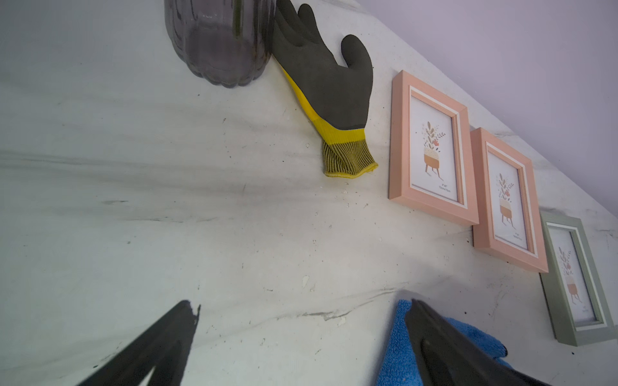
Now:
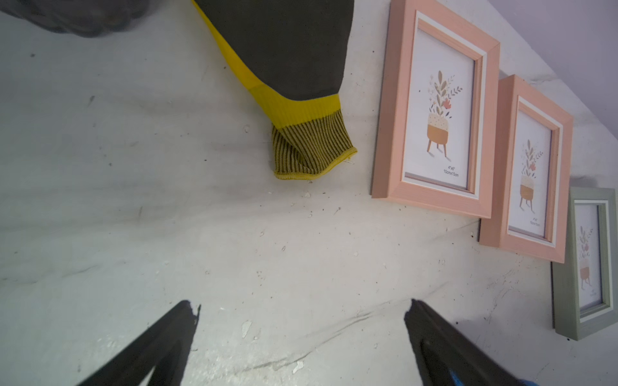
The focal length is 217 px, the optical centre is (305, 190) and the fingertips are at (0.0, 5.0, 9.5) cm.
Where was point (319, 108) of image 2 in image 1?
[353, 135]
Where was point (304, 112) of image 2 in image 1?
[344, 137]
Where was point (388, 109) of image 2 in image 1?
[396, 142]
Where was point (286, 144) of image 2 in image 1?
[333, 155]
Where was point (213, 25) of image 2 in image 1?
[295, 84]
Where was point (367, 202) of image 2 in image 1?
[386, 203]
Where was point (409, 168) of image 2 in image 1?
[414, 181]
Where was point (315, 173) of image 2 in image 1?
[353, 174]
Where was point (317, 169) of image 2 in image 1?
[354, 172]
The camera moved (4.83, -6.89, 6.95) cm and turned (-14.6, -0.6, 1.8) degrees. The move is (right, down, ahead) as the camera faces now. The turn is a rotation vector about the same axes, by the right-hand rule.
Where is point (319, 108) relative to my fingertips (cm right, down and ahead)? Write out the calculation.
In image 1: (353, 135)
Lens distortion: small
Corrected for the turn = (353, 135) rotated by (14.6, 0.6, -1.8) degrees = (358, 69)
Parallax in x = 358 − 319 = 39 px
Pixels from centre = 358 − 305 = 53 px
Depth = (focal length × move right − pixels from centre × move ahead) ÷ parallax = (217 × 4.83 − 53 × 6.95) ÷ 39 = (1048.11 − 368.35) ÷ 39 = 679.76 ÷ 39 = 17.4 cm
Right of the camera ≈ 1.1 cm
Down from the camera ≈ -6.2 cm
From the fingertips = (right, down, depth) − fingertips = (1.1, -6.2, 17.4) − (0.0, 5.0, 9.5) = (1.1, -11.2, 7.9) cm
Between the fingers? no
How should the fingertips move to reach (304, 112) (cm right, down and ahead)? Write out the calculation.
In image 1: (344, 137)
Lens distortion: small
Corrected for the turn = (344, 137) rotated by (14.6, 0.6, -1.8) degrees = (348, 71)
Parallax in x = 348 − 304 = 44 px
Pixels from centre = 348 − 305 = 43 px
Depth = (focal length × move right − pixels from centre × move ahead) ÷ parallax = (217 × 4.83 − 43 × 6.95) ÷ 44 = (1048.11 − 298.85) ÷ 44 = 749.26 ÷ 44 = 17.0 cm
Right of the camera ≈ -0.1 cm
Down from the camera ≈ -5.7 cm
From the fingertips = (right, down, depth) − fingertips = (-0.1, -5.7, 17.0) − (0.0, 5.0, 9.5) = (-0.1, -10.7, 7.5) cm
Between the fingers? no
